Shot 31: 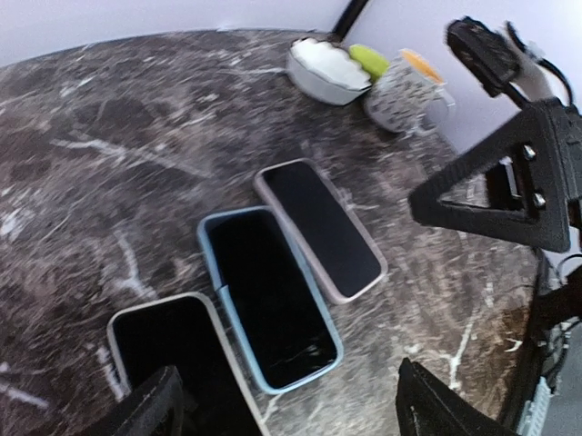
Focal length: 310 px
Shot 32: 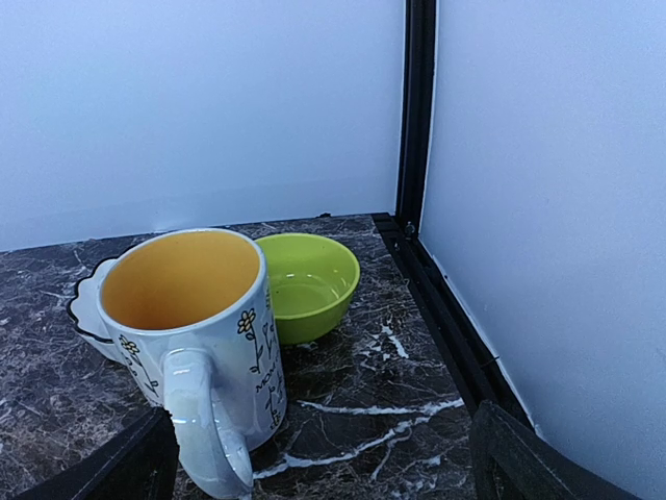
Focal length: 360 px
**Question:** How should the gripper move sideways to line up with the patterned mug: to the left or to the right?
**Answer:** left

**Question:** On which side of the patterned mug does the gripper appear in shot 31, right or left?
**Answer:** left

